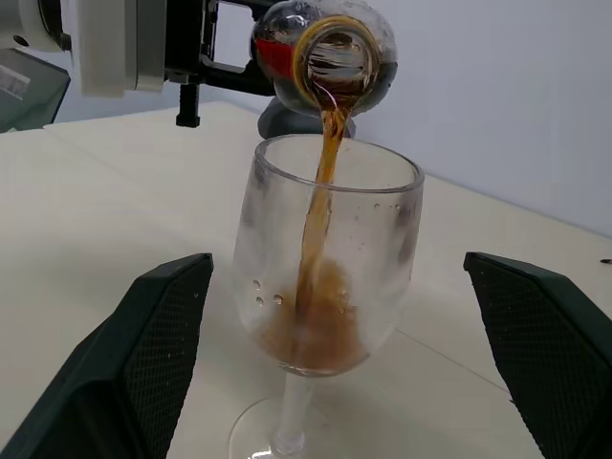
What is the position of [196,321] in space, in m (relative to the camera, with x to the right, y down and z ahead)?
(-0.025, 0.022, 0.090)

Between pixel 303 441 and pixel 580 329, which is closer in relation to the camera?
pixel 580 329

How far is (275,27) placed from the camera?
0.14 m

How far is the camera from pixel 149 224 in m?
0.41

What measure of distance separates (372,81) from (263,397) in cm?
21.1

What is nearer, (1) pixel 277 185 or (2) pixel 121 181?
(1) pixel 277 185

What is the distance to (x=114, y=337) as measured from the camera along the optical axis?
0.06 m

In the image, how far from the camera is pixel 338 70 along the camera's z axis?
13.2cm

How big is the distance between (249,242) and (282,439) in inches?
5.86

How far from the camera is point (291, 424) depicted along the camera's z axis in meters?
0.22

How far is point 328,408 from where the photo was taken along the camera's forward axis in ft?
0.82

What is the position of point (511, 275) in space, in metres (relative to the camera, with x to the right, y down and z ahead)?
(0.047, 0.010, 0.082)

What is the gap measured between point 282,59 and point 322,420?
0.22 metres

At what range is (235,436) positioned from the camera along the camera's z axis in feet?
0.74

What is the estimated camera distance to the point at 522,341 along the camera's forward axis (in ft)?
0.25

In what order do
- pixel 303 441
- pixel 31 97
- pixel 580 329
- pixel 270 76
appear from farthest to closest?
pixel 31 97 → pixel 303 441 → pixel 270 76 → pixel 580 329

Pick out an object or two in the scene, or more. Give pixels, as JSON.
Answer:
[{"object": "drink", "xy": [321, 202]}]

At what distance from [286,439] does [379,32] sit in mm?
220
